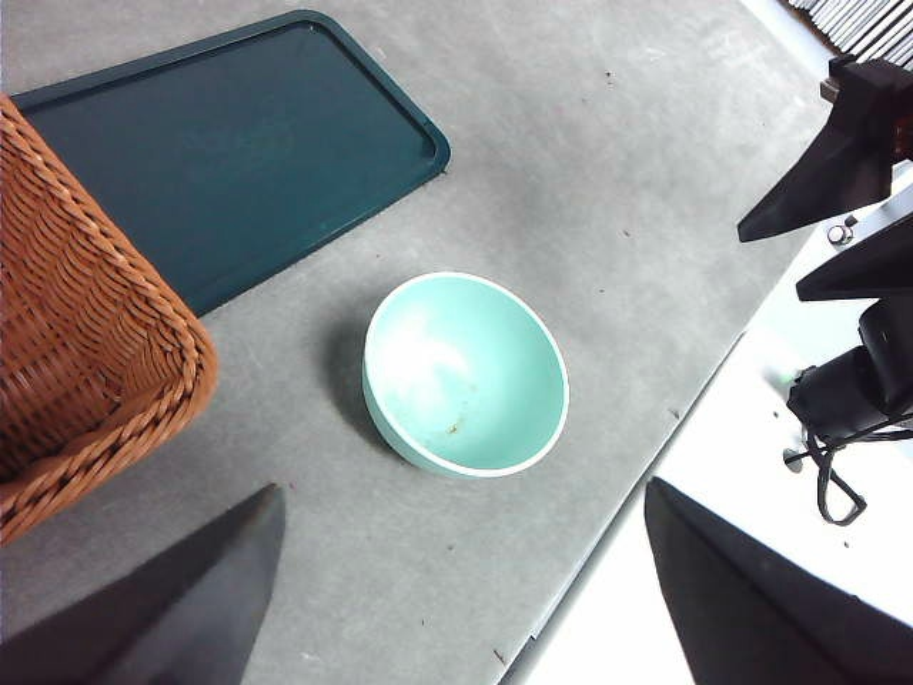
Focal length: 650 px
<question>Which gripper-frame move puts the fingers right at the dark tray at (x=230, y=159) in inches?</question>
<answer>5.9 left, 1.4 up, 12.5 forward</answer>
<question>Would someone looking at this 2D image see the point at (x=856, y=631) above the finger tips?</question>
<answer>no</answer>
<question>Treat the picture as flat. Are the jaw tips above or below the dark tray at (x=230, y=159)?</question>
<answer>below</answer>
